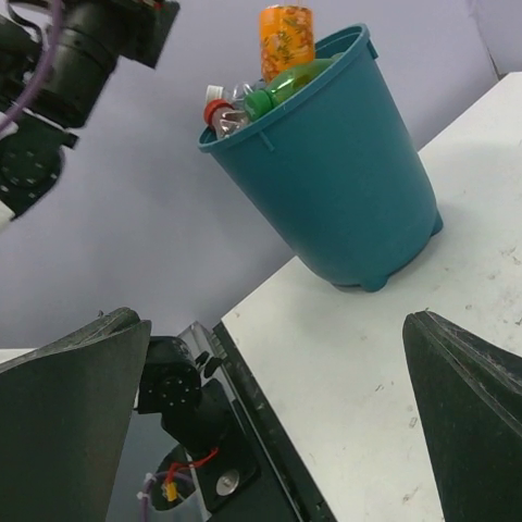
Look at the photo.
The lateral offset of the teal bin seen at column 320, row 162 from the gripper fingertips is 4.3 cm right.
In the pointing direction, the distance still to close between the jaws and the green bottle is 37.6 cm.
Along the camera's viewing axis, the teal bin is 50.8 cm out.
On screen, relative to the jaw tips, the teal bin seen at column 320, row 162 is higher.
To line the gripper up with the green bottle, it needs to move 1.2 cm right.
